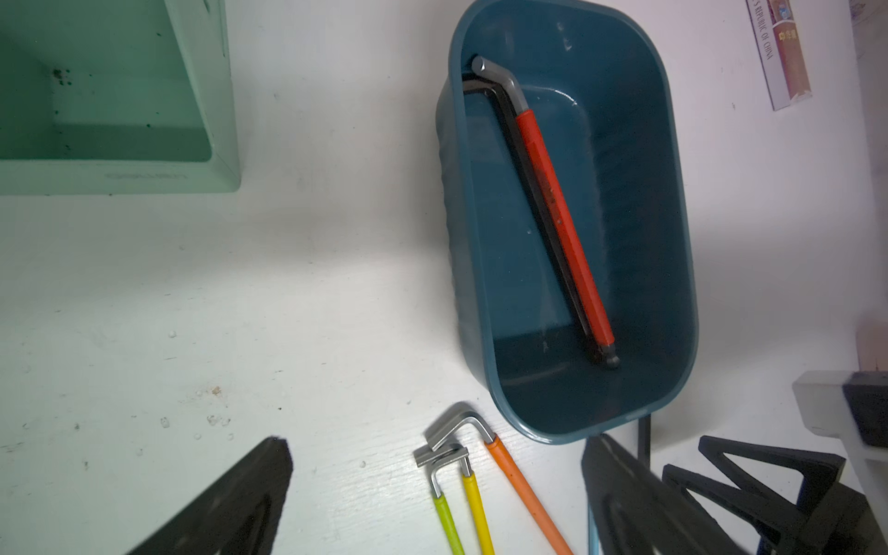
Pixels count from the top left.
Need depth of the dark hex key near 534,192 from the camera.
A. 24.5 cm
B. 42.2 cm
A
How far does the dark hex key near 534,192 sit to either side of the jaws?
A. left: 7.6 cm
B. right: 7.6 cm
B
How much up or down, in tool terms, separates the jaws' aim from the dark hex key near 534,192?
A. down: 3.1 cm
B. up: 3.1 cm
B
